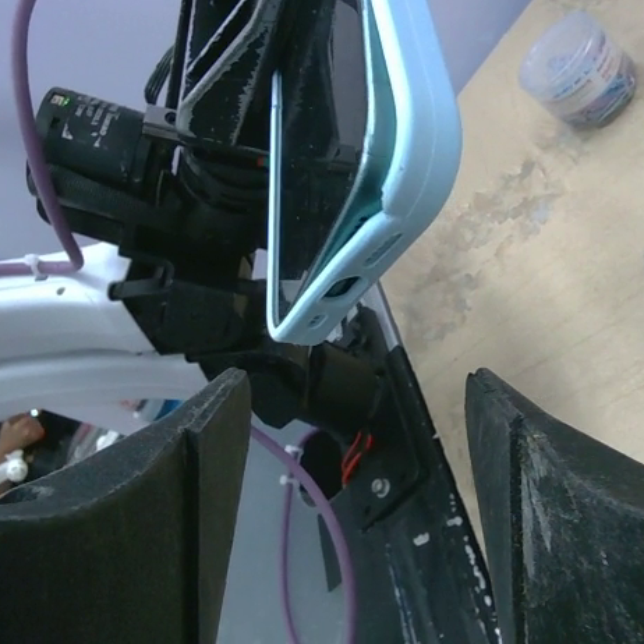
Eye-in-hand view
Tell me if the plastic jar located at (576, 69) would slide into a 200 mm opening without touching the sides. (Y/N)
Y.
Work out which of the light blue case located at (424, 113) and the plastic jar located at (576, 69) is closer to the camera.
light blue case
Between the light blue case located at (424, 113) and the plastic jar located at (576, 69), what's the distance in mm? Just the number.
337
